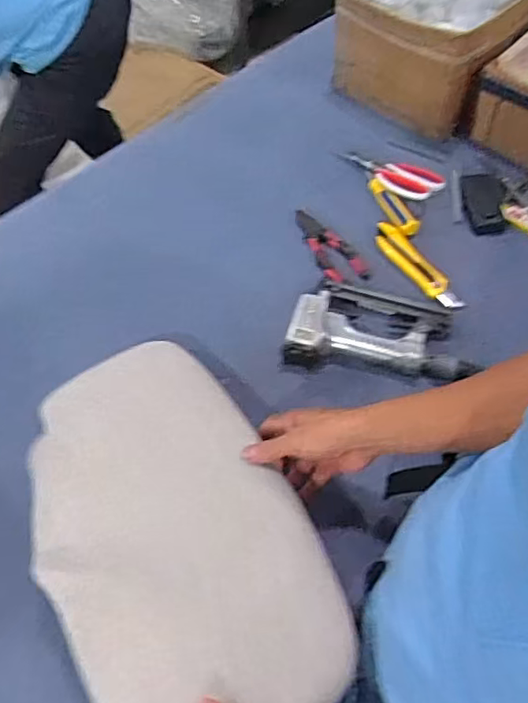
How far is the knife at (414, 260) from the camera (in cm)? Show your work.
Opposite edges: (377, 224), (461, 309)
Physical size across the line of sight ≈ 16.7 cm
Apparent size = √((461 - 377)² + (309 - 224)²) = 120 px
Focal length ≈ 600 px
Distance = focal length × physical size / apparent size = 600 × 16.7 / 120 = 83.5 cm
